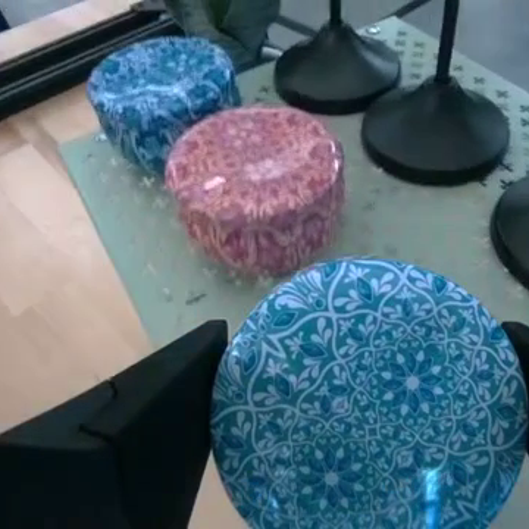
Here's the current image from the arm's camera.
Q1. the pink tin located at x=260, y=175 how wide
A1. 2.3 inches

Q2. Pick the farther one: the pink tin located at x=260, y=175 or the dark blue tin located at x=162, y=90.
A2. The dark blue tin

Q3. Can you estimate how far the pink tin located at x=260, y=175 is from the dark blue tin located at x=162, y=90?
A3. 2.8 inches

